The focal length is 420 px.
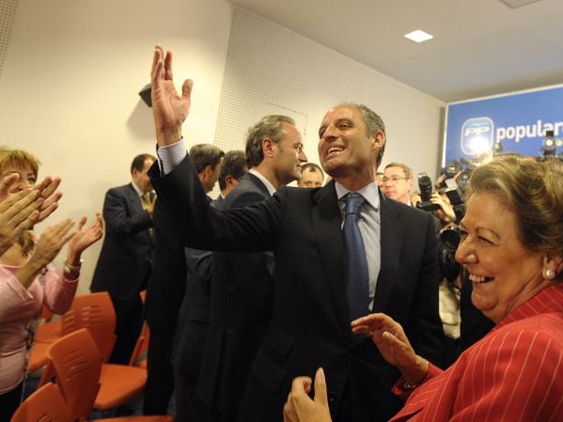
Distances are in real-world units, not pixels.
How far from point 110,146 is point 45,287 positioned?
252cm

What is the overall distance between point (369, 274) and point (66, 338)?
144 cm

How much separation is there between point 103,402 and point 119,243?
164 centimetres

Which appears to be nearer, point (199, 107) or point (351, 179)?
point (351, 179)

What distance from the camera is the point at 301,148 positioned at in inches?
99.6

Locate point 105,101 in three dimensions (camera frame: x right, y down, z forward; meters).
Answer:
(-1.80, -1.12, 4.26)

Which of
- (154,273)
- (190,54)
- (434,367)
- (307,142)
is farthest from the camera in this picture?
(307,142)

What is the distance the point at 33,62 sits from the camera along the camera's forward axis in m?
3.88

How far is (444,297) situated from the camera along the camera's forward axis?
2754 millimetres

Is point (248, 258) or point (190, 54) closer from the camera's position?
point (248, 258)

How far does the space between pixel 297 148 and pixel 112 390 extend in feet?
6.13

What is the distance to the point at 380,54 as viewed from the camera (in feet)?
19.2

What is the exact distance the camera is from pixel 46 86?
13.0 ft

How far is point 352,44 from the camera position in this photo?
18.5 feet

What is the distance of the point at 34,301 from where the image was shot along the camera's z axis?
1.81 metres

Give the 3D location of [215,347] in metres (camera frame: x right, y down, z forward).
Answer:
(-0.29, 0.60, 1.86)

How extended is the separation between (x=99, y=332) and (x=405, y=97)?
5821mm

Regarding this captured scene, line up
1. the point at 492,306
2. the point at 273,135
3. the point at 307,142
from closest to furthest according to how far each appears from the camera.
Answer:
the point at 492,306, the point at 273,135, the point at 307,142

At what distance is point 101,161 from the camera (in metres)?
4.27

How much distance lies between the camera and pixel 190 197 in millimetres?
1180

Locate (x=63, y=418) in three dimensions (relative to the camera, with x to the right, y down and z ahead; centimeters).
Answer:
(-77, 73, 146)

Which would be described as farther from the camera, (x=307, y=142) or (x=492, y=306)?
(x=307, y=142)

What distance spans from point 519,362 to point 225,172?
2365 millimetres
